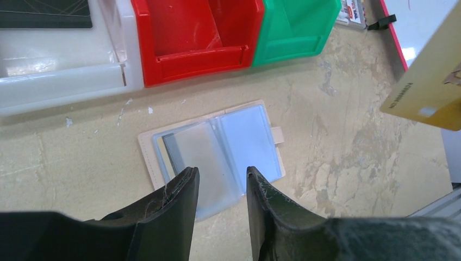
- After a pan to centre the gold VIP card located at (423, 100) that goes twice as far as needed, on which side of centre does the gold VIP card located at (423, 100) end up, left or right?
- left
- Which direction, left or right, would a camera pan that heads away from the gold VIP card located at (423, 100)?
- left
